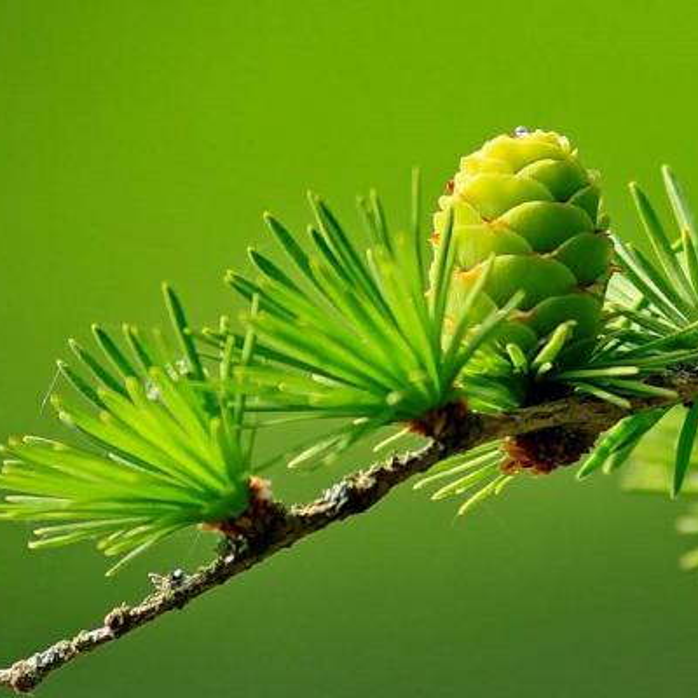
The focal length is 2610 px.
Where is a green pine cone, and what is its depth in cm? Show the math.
Position in the image: (531, 239)
Endpoints: (499, 135), (566, 362)
Size in pixels = sqrt((566 - 499)^2 + (362 - 135)^2) = 237 px
Real size ≈ 2.8 cm
Depth = focal length * real size / size in pixels = 2610 * 2.8 / 237 = 30.8 cm
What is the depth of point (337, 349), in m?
0.296
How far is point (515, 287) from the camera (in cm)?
30.8
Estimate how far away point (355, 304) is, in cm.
29.6
